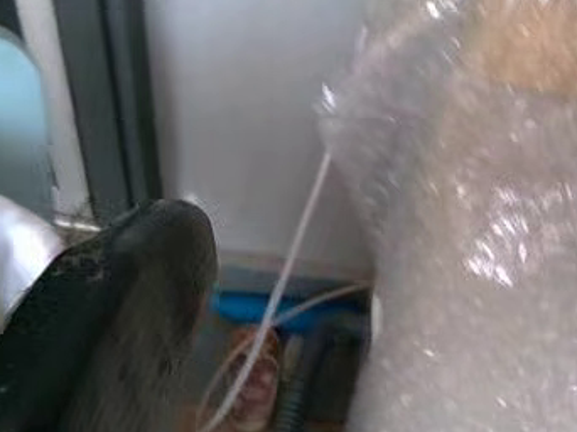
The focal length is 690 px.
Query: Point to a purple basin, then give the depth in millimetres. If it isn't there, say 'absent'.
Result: absent
Query: Can the camera see the bubble wrap right now?
Result: Yes.
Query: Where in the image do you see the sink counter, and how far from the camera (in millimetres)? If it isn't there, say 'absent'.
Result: absent
